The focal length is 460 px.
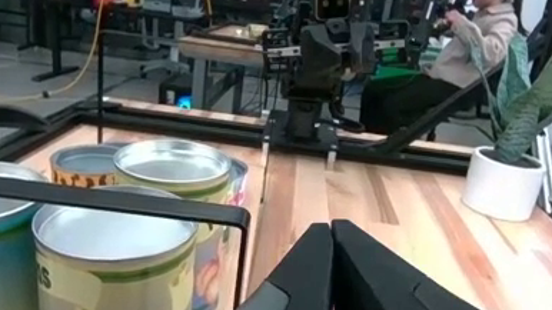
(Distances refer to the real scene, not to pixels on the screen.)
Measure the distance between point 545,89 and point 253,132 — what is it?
43.8 centimetres

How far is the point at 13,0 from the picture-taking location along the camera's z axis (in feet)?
15.456

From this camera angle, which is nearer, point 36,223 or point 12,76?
point 36,223

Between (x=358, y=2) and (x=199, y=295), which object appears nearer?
(x=199, y=295)

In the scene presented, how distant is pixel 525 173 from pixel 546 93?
0.103m

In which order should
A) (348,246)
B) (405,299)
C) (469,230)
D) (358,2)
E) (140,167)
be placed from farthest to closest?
(358,2)
(469,230)
(140,167)
(348,246)
(405,299)

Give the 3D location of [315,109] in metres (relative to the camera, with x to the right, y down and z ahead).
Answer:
(0.064, -0.073, 0.749)

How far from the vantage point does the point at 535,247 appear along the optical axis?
53.2 cm

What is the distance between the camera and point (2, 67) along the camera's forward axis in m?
4.609

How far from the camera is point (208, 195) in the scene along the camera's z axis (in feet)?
0.869

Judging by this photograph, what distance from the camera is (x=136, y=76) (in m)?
4.199

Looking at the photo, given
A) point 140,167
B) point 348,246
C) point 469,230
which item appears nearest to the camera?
point 348,246

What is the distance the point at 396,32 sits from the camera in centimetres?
59.5

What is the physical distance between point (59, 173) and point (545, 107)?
54.8 cm

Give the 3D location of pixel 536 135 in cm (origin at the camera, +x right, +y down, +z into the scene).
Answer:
(33.9, -2.6, 59.1)

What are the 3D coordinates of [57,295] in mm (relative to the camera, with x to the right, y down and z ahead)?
(-86, 55, 183)

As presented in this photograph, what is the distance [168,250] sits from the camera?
18.9 centimetres

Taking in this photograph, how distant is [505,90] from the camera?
0.610m

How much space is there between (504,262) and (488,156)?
0.623 feet

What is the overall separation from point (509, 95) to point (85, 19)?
160.35 inches

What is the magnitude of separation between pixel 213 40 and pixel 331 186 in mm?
1772

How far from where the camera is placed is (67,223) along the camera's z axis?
0.191m

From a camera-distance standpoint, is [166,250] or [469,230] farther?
[469,230]
